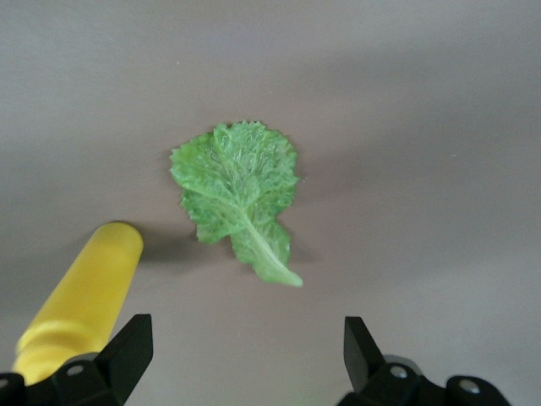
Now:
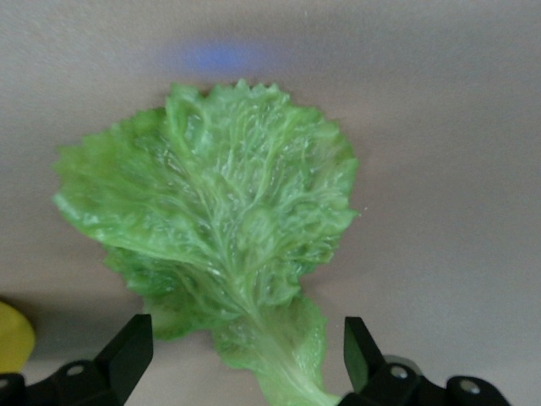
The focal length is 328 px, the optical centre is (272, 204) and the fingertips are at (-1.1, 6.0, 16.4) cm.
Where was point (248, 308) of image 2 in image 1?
[249, 224]
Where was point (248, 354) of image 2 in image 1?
[249, 251]
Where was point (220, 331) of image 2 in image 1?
[235, 237]
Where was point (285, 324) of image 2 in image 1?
[267, 235]
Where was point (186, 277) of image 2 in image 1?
[219, 211]
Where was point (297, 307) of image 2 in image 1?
[274, 229]
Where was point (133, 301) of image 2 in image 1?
[191, 227]
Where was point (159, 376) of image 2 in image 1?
[200, 273]
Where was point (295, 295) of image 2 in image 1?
[272, 222]
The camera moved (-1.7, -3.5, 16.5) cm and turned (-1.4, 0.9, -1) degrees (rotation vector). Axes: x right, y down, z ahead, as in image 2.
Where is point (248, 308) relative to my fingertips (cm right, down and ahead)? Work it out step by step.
In image 1: (249, 224)
Lens distortion: small
With the camera's turn undone = (249, 224) rotated by (1.4, -0.9, 1) degrees = (244, 216)
Parallax in y = 216 − 308 = -92 px
Pixels from centre = 216 − 204 = 12 px
Depth = (focal length × move down − pixels from centre × move ahead) / parallax = (328 × (-3.5) − 12 × 16.5) / (-92) = (-1148 − 198) / (-92) = -1346 / (-92) = 14.6 cm
Right of the camera = (x − centre x) × depth / focal length = (248 − 272) × 14.6 / 328 = -1.1 cm
Down from the camera = (y − centre y) × depth / focal length = (308 − 204) × 14.6 / 328 = 4.6 cm
Offset = (right, down, depth) − fingertips = (-1.1, 4.6, 14.6) − (-1.1, 6.0, 16.4) = (0.0, -1.4, -1.8) cm
Between the fingers? maybe
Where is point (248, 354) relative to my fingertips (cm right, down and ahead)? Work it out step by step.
In image 1: (249, 251)
Lens distortion: small
With the camera's turn undone = (249, 251) rotated by (1.4, -0.9, 1) degrees = (243, 242)
Parallax in y = 242 − 354 = -112 px
Pixels from centre = 242 − 204 = 38 px
Depth = (focal length × move down − pixels from centre × move ahead) / parallax = (328 × (-3.5) − 38 × 16.5) / (-112) = (-1148 − 627) / (-112) = -1775 / (-112) = 15.8 cm
Right of the camera = (x − centre x) × depth / focal length = (248 − 272) × 15.8 / 328 = -1.2 cm
Down from the camera = (y − centre y) × depth / focal length = (354 − 204) × 15.8 / 328 = 7.2 cm
Offset = (right, down, depth) − fingertips = (-1.2, 7.2, 15.8) − (-1.1, 6.0, 16.4) = (-0.1, 1.2, -0.6) cm
Between the fingers? maybe
